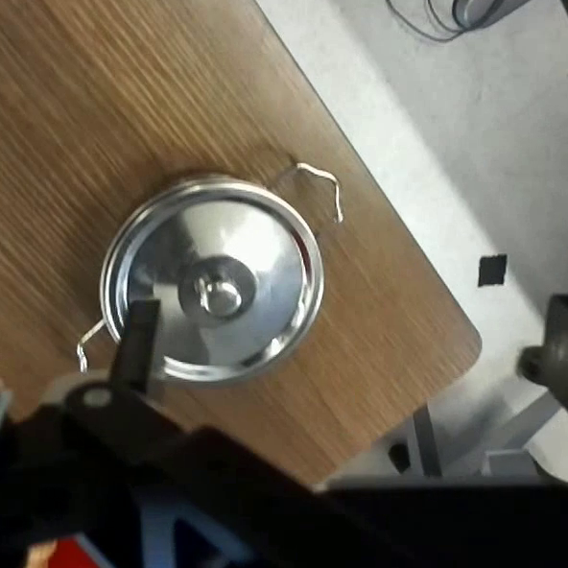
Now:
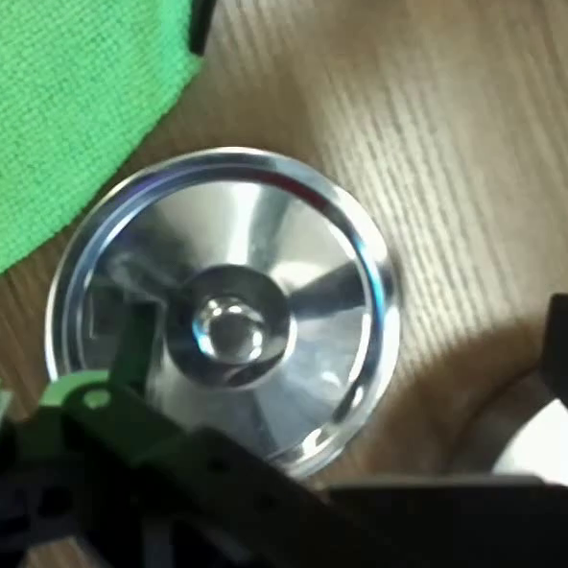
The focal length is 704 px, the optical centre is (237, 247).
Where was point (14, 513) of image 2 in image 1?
on the gripper
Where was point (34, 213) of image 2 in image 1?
out of view
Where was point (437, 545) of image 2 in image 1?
on the gripper
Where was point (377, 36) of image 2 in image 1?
out of view
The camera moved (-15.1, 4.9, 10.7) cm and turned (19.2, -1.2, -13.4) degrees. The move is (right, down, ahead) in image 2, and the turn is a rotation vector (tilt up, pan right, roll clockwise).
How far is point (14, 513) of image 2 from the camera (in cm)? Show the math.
Same point in image 1: it moves with the camera, so can't triangulate
Depth by eye ≈ 9.0 cm
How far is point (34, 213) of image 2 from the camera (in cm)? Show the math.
Same point in image 1: out of view, so can't triangulate
Depth by eye ≈ 18.7 cm
